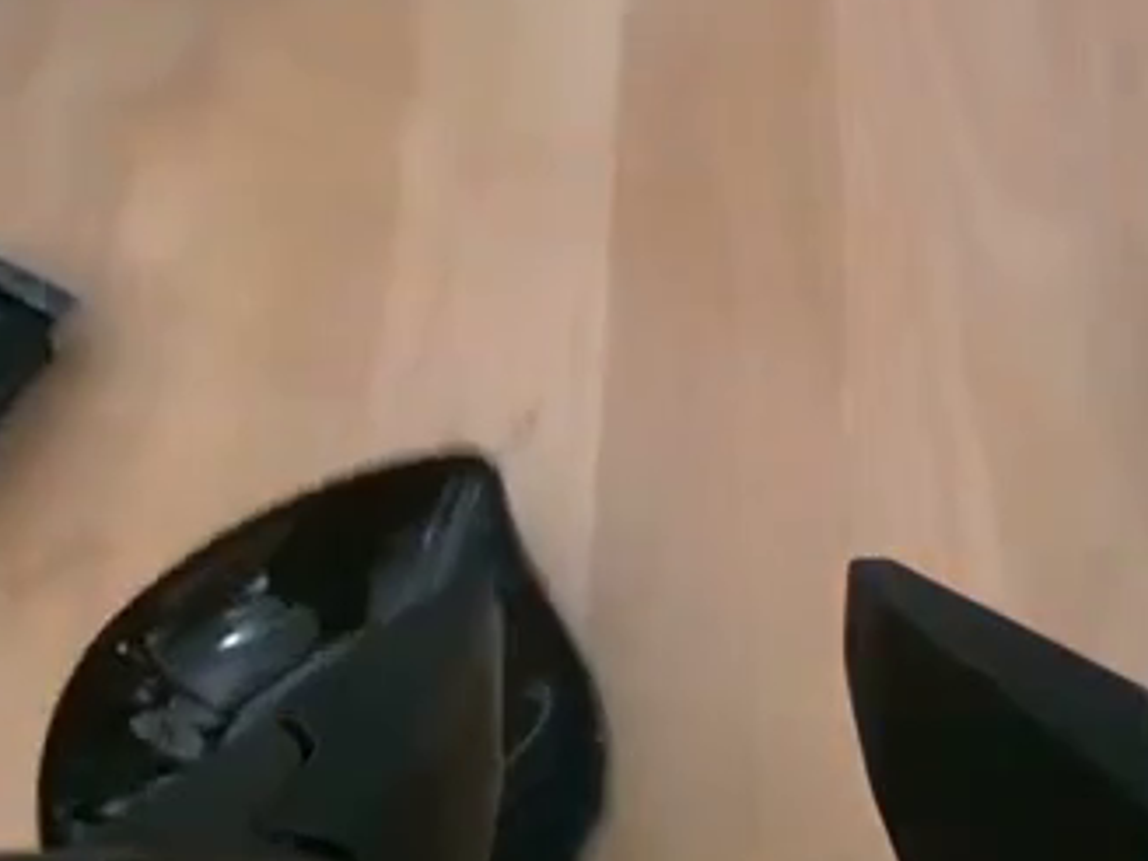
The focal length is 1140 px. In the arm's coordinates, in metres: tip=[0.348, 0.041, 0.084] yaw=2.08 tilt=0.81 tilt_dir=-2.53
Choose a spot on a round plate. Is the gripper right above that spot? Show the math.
Round plate: pixel (218, 680)
Spot straight below the gripper: (679, 754)
Error right in the image ≈ -0.072 m
Error up in the image ≈ 0.008 m
Image right, in the arm's axes = (cos(yaw), sin(yaw)) = (cos(2.08), sin(2.08)) = (-0.487, 0.873)
Image up, in the arm's axes = (-sin(yaw), cos(yaw)) = (-0.873, -0.487)
Move = error right × image right + error up × image up = -0.072 × (-0.487, 0.873) + 0.008 × (-0.873, -0.487) = (0.028, -0.067) m
New position = tip + move = (0.348, 0.041) + (0.028, -0.067) = (0.376, -0.026) m
Distance to move = √(0.028² + (-0.067)²) = 0.073 m
Lined up (within 0.02 m)? 0.073 ≥ 0.02, so no
